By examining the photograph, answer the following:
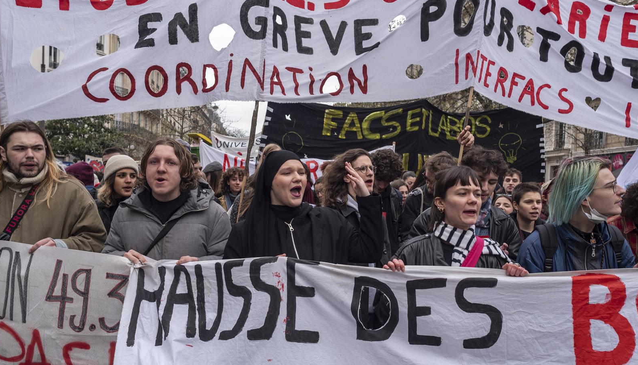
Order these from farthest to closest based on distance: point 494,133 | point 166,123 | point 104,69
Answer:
point 166,123 → point 494,133 → point 104,69

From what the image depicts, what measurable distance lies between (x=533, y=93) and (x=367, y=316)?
2.08m

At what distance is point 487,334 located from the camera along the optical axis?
2.88 meters

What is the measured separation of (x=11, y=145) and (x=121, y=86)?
0.87m

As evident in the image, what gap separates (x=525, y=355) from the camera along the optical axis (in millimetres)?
2833

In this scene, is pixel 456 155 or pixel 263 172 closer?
pixel 263 172

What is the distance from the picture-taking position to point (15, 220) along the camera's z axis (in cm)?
341

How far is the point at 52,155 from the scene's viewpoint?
3.63 m

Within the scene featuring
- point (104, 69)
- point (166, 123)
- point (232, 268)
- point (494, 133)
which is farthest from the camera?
point (166, 123)

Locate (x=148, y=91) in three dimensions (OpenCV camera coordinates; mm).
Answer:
(-1025, -545, 3818)

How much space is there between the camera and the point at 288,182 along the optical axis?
3.13 m

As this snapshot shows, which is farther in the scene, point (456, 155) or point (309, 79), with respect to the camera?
point (456, 155)

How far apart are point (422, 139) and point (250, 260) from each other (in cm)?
442

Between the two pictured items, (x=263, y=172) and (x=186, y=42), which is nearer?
(x=263, y=172)

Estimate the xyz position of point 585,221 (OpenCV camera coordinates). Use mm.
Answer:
(1295, 189, 3066)

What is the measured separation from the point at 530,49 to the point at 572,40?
292 millimetres

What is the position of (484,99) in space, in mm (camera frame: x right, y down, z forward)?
(4082, -2044, 15603)

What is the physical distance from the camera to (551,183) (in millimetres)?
4568

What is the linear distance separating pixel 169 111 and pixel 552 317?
70.6 ft

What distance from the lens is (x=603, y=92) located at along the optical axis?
168 inches

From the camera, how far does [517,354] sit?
2837mm

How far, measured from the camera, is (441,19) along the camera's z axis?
13.4 ft

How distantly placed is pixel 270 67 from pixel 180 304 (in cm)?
161
